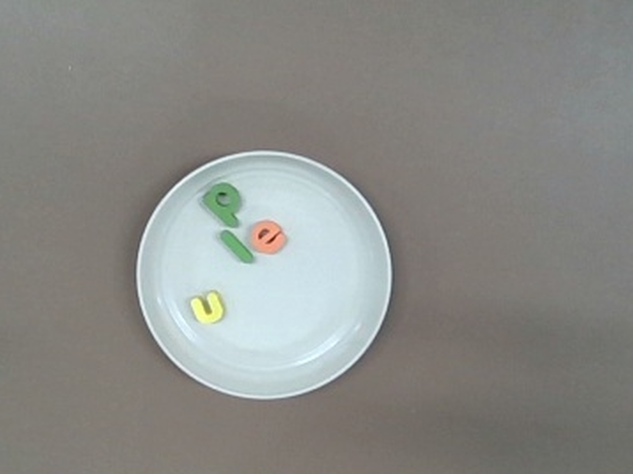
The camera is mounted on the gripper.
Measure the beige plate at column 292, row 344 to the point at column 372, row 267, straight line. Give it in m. 0.091 meters.
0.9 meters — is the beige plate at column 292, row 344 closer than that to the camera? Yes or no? Yes.
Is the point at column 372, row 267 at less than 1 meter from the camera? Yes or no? Yes.
